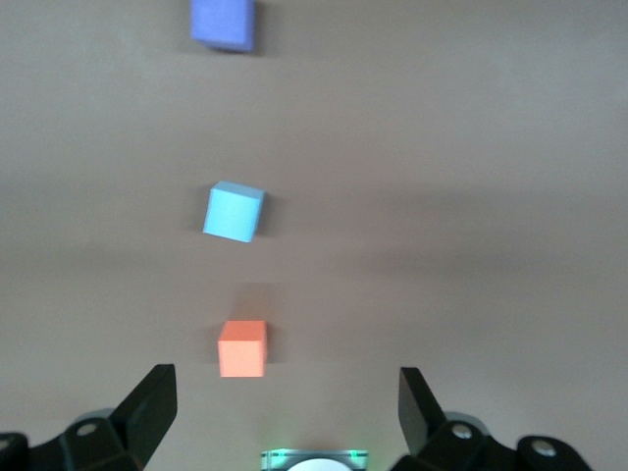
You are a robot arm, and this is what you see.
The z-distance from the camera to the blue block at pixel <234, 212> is 49.1 cm.
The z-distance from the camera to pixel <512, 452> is 10.3 cm.
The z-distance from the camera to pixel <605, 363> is 65.8 cm.
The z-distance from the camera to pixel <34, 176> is 52.2 cm.
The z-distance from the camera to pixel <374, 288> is 59.6 cm.
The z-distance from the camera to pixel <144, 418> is 12.1 cm.
